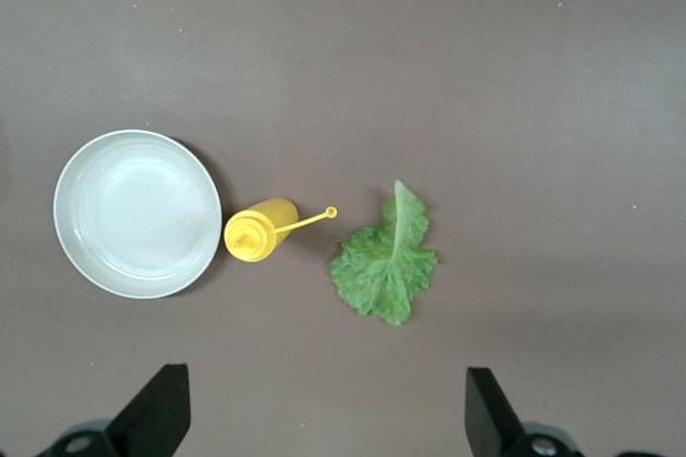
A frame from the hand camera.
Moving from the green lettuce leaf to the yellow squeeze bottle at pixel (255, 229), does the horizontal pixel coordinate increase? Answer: no
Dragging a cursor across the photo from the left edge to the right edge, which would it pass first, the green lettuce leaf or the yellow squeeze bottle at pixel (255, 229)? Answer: the yellow squeeze bottle
